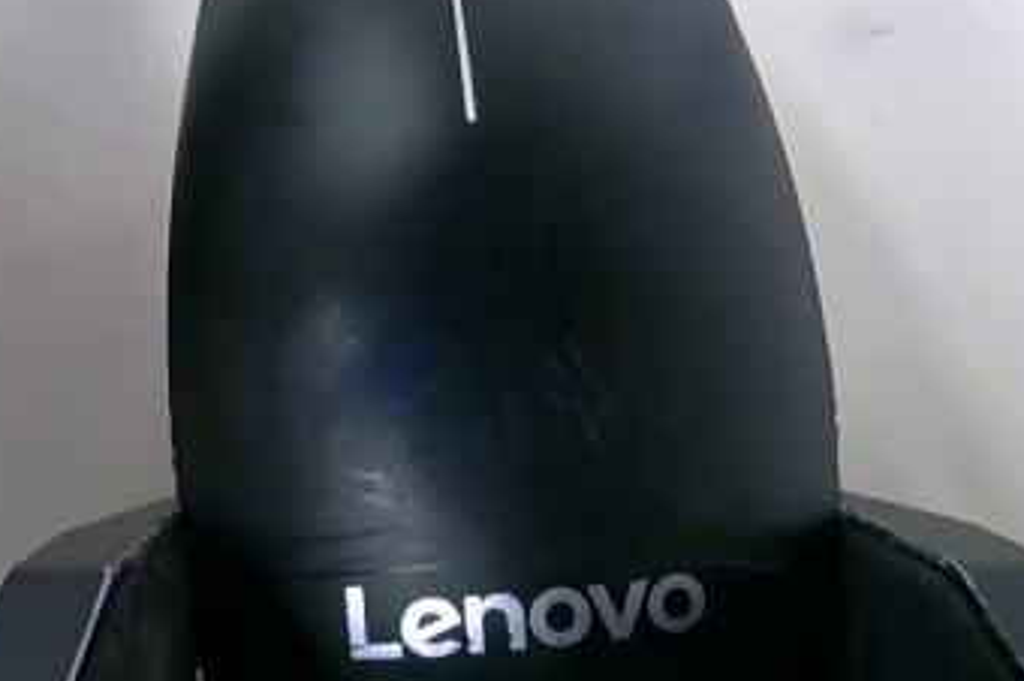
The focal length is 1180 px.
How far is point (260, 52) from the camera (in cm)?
10.2
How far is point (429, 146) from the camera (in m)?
0.092
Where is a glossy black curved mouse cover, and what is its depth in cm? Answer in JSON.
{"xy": [498, 366], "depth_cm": 8.5}
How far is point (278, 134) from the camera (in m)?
0.097
